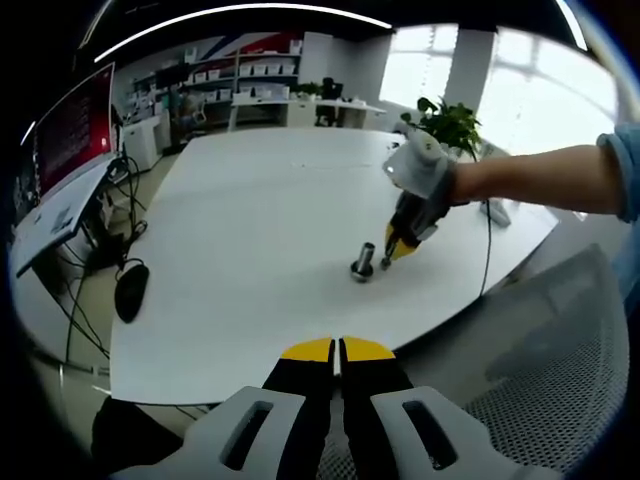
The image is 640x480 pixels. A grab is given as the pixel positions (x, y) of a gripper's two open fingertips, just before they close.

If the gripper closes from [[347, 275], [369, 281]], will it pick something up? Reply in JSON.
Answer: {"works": false, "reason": "misses"}

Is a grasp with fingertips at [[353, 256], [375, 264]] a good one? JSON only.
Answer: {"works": true}

